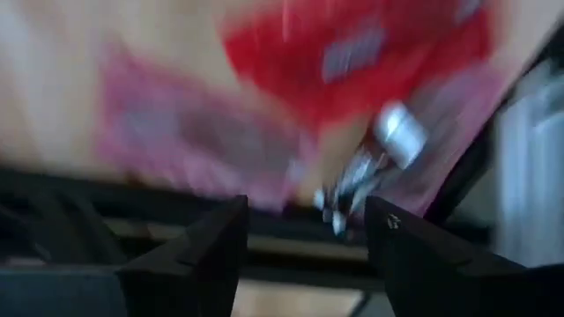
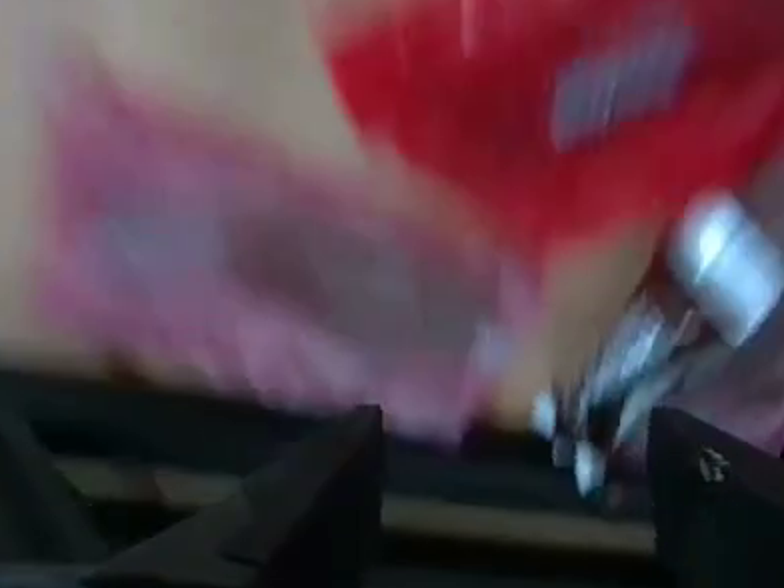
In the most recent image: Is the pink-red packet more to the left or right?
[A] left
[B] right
A
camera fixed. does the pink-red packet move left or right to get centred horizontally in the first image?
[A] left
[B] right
B
